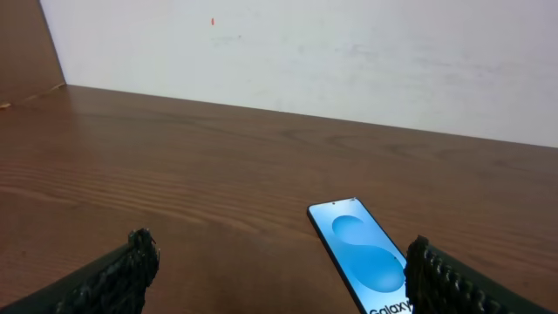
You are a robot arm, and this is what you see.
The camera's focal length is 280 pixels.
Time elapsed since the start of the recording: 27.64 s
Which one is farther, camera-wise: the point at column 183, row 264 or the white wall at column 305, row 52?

The white wall at column 305, row 52.

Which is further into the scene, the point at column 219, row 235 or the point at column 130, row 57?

The point at column 130, row 57.

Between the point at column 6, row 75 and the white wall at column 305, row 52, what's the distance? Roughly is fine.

Roughly 55 centimetres.

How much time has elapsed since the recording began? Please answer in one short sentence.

The elapsed time is 27.64 seconds.

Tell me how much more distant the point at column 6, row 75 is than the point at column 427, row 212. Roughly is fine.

Roughly 14 centimetres.

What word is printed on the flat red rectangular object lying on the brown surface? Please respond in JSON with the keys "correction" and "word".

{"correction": "The flat rectangular object is blue and white, not red.", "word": "Galaxy"}

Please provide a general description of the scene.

A flat, rectangular object with a blue and white face rests on a brown wood-grain surface, with a plain white wall behind it. The black, ridged fingers of a gripper extend into view from the lower edge of the image.

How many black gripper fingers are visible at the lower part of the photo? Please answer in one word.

Two

